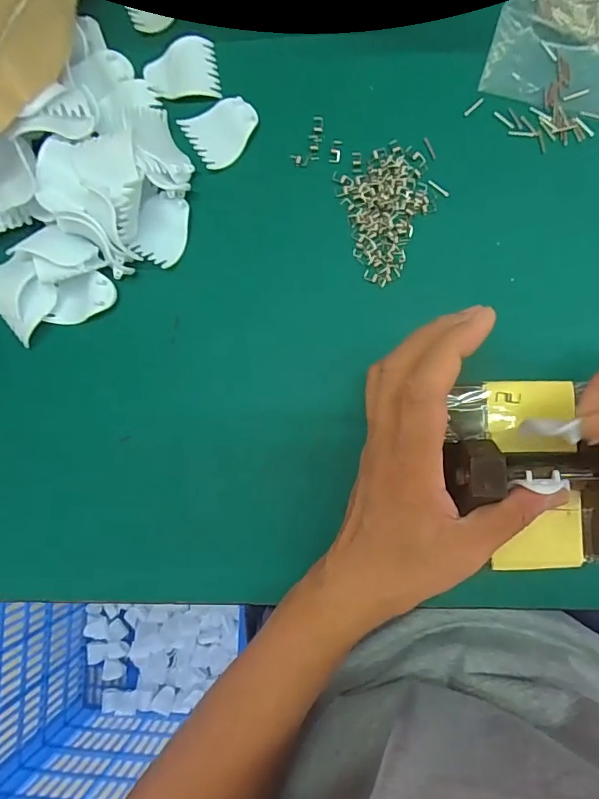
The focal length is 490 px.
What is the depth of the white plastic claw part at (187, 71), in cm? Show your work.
Opposite edges: (142, 72), (218, 72)
True size: about 5.0 cm
Size in pixels = 218 - 142 = 76 px
Distance from the camera = focal length * true size / size in pixels = 490 * 5.0 / 76 = 32.2 cm
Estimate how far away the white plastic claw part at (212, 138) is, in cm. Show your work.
Opposite edges: (194, 150), (255, 110)
True size: about 4.7 cm
Size in pixels = sqrt((255 - 194)^2 + (150 - 110)^2) = 73 px
Distance from the camera = focal length * true size / size in pixels = 490 * 4.7 / 73 = 31.5 cm
